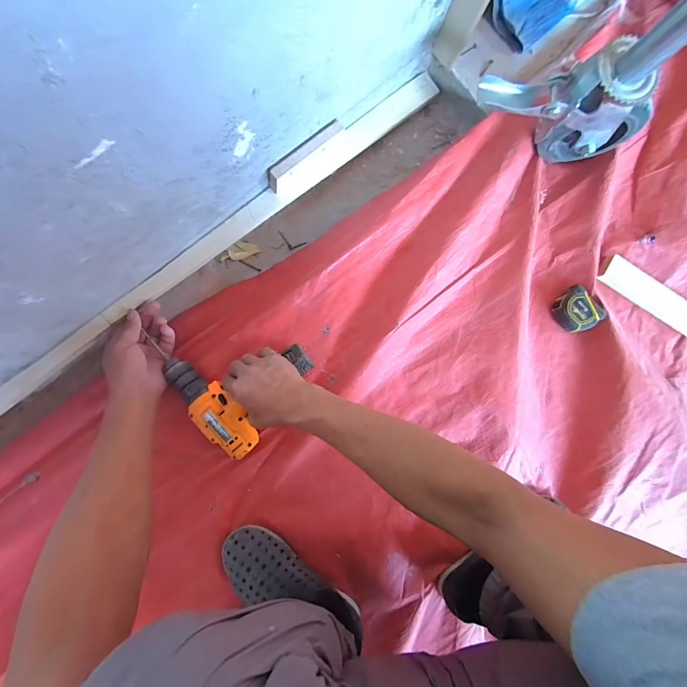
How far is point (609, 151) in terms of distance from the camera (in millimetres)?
546

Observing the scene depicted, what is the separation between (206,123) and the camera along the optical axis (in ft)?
1.143

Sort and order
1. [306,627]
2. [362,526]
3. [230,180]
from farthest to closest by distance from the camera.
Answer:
[362,526] > [230,180] > [306,627]

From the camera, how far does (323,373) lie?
0.547m

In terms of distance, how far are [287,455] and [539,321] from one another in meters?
0.516

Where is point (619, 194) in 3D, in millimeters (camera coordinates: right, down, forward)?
(514, -276, 594)

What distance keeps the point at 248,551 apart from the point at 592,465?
61.8cm

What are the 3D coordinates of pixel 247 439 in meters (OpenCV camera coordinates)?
(-0.150, 0.150, 0.498)

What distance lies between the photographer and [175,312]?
0.556 meters

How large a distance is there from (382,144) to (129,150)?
0.465 m

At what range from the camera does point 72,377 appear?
0.581 meters

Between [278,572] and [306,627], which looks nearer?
[306,627]

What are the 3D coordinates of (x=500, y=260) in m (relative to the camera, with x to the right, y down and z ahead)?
(0.276, -0.147, 0.561)

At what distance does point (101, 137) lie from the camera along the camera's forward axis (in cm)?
27.7

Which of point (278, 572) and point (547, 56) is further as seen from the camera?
point (547, 56)

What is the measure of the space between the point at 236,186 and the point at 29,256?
0.881ft

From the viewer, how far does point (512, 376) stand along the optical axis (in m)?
0.548

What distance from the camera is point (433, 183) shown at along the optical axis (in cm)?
55.4

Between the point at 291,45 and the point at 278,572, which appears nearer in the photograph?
the point at 291,45

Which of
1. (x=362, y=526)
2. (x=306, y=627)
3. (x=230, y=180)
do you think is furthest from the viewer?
(x=362, y=526)

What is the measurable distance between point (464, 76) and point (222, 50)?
0.481 metres

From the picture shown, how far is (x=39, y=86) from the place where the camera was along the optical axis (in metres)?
0.218

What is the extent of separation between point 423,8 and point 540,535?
2.153 feet
